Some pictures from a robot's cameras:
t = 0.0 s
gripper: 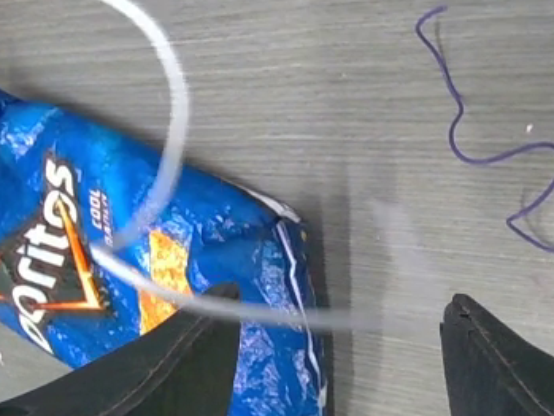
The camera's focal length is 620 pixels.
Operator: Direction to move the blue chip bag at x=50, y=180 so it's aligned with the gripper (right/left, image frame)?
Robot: Right
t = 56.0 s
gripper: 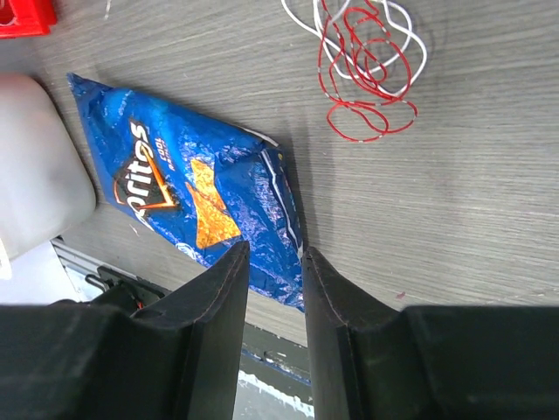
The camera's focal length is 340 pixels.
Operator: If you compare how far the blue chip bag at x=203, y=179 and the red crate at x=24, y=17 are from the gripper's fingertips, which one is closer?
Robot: The blue chip bag
